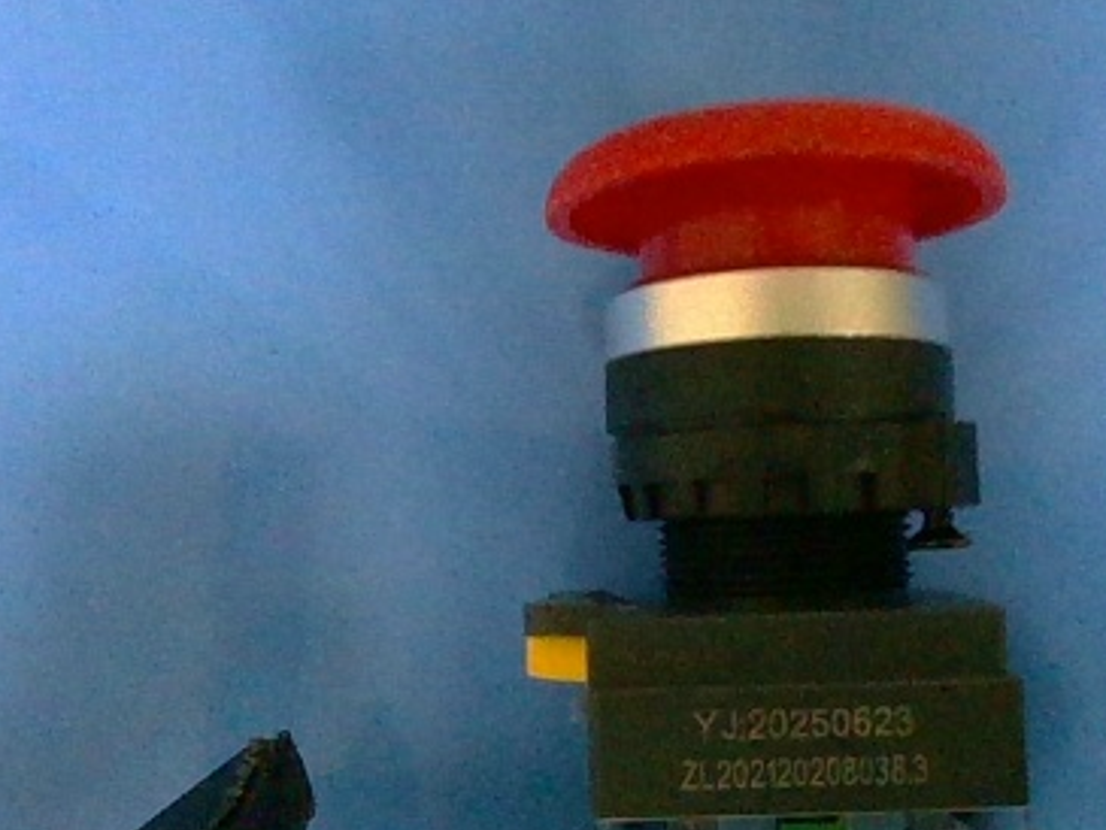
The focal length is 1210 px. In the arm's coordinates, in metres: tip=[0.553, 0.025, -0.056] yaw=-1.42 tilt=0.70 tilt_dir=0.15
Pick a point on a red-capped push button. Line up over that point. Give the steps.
Red-capped push button: pixel (774, 661)
Where the gripper would land: (771, 751)
Gap right in the picture ≈ -0.001 m
Gap up in the picture ≈ 0.006 m
Picture right, in the arm's axes = (cos(yaw), sin(yaw)) = (cos(-1.42), sin(-1.42)) = (0.150, -0.989)
Picture up, in the arm's axes = (-sin(yaw), cos(yaw)) = (0.989, 0.150)
Move = gap right × picture right + gap up × picture up = -0.001 × (0.150, -0.989) + 0.006 × (0.989, 0.150) = (0.006, 0.002) m
Target = tip + move = (0.553, 0.025) + (0.006, 0.002) = (0.559, 0.027) m
Distance to move = √(0.006² + 0.002²) = 0.006 m
Lined up before moving (within 0.02 m)? 0.006 < 0.02, so yes
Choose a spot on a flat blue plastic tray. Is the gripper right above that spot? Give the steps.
Flat blue plastic tray: pixel (125, 177)
Where the gripper would land: (771, 751)
Gap right in the picture ≈ -0.065 m
Gap up in the picture ≈ 0.054 m
Picture right, in the arm's axes = (cos(yaw), sin(yaw)) = (cos(-1.42), sin(-1.42)) = (0.150, -0.989)
Picture up, in the arm's axes = (-sin(yaw), cos(yaw)) = (0.989, 0.150)
Move = gap right × picture right + gap up × picture up = -0.065 × (0.150, -0.989) + 0.054 × (0.989, 0.150) = (0.044, 0.072) m
Target = tip + move = (0.553, 0.025) + (0.044, 0.072) = (0.597, 0.097) m
Distance to move = √(0.044² + 0.072²) = 0.084 m
Lined up (within 0.02 m)? 0.084 ≥ 0.02, so no
